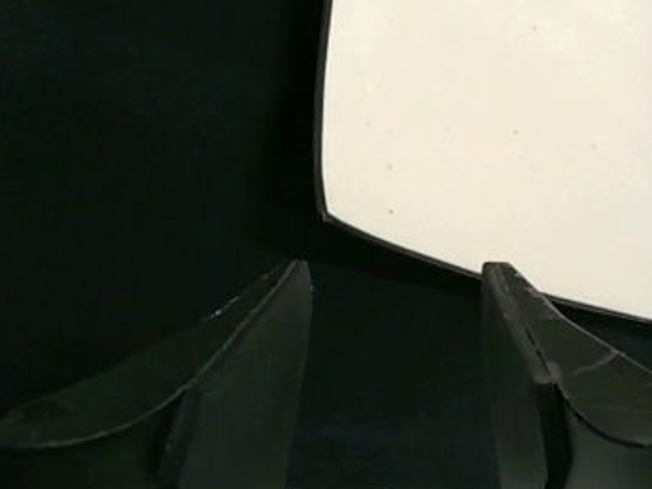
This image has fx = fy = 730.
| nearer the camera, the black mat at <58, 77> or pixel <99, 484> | pixel <99, 484> |
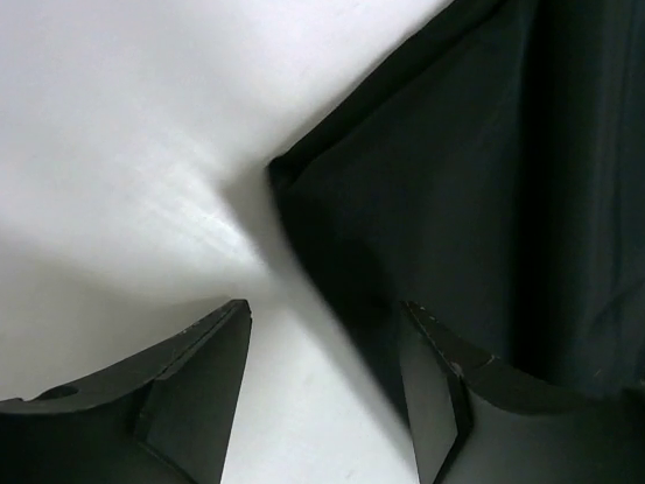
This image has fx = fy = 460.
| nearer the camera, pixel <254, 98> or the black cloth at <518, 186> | pixel <254, 98> |
